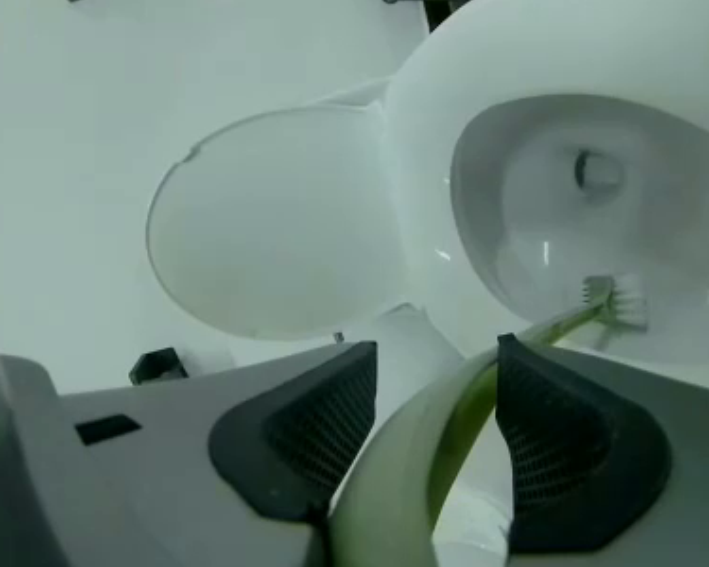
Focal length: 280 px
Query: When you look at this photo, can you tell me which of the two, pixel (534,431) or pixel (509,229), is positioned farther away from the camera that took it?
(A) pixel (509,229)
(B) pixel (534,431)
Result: A
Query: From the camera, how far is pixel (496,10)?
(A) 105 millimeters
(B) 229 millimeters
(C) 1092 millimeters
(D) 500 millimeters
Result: A
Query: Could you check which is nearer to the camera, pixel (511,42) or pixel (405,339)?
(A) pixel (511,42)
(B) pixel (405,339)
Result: A
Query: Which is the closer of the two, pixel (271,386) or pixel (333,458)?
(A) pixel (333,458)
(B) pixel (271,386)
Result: B
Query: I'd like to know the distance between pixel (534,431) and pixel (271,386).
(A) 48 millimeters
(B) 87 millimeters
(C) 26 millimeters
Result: B
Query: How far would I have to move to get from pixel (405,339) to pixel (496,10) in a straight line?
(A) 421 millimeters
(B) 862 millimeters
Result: B
